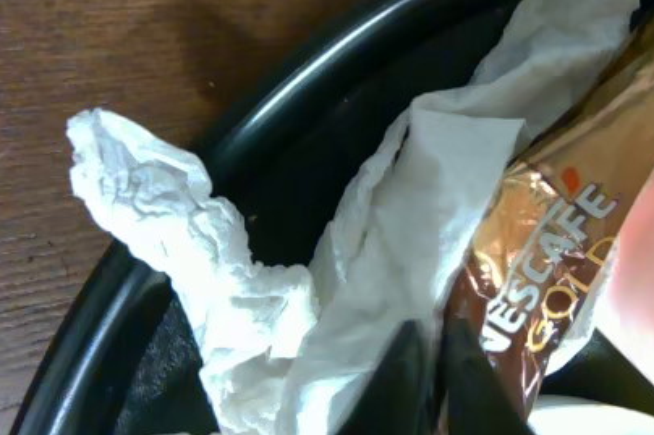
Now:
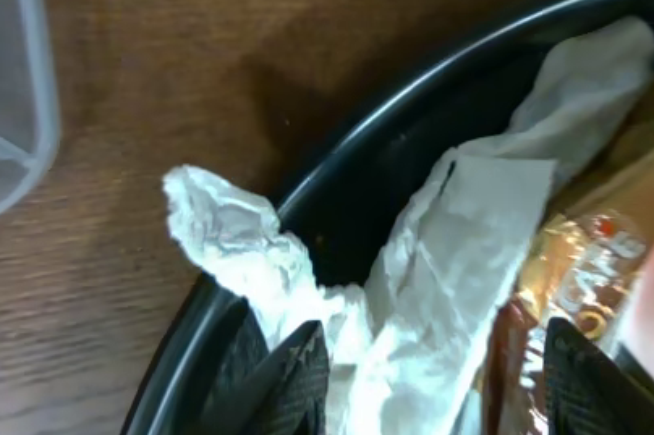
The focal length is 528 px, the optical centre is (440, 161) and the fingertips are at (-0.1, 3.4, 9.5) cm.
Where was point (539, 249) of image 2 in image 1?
[497, 203]
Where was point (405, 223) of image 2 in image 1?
[355, 195]
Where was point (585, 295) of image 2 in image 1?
[551, 262]
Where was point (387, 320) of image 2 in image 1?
[333, 303]
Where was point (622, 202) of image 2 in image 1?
[590, 151]
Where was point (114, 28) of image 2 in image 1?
out of view
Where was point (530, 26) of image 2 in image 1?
out of view
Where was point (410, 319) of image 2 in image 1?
[359, 300]
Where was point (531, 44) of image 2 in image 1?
out of view
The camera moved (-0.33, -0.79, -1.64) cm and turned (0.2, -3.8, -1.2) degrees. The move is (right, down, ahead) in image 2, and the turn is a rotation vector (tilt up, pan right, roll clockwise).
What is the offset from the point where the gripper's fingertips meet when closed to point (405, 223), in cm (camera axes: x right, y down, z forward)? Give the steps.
Match in image 1: (355, 195)
Lens distortion: small
Corrected for the turn = (355, 195) rotated by (-0.2, 3.8, 1.2) degrees = (390, 195)
Disparity in y = 195 - 223 = -28 px
Pixels from centre = 195 - 161 = 34 px
Depth = (focal length · move down - pixels from centre · move ahead) / disparity = (528 · (-0.79) - 34 · (-1.64)) / (-28) = (-417.12 - (-55.76)) / (-28) = -361.36 / (-28) = 12.9 cm
Right of the camera = (x - centre x) · depth / focal length = (405 - 440) · 12.9 / 528 = -0.9 cm
Down from the camera = (y - centre y) · depth / focal length = (223 - 161) · 12.9 / 528 = 1.5 cm
From the fingertips = (right, down, depth) - fingertips = (-0.9, 1.5, 12.9) - (-0.1, 3.4, 9.5) = (-0.8, -1.9, 3.4) cm
Between the fingers? no
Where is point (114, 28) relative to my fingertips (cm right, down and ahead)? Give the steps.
Match in image 1: out of view, so can't triangulate
Depth by eye ≈ 12.6 cm
Right of the camera = (x - centre x) · depth / focal length = (114 - 440) · 12.6 / 528 = -7.8 cm
Down from the camera = (y - centre y) · depth / focal length = (28 - 161) · 12.6 / 528 = -3.2 cm
From the fingertips = (right, down, depth) - fingertips = (-7.8, -3.2, 12.6) - (-0.1, 3.4, 9.5) = (-7.7, -6.6, 3.1) cm
Between the fingers? no
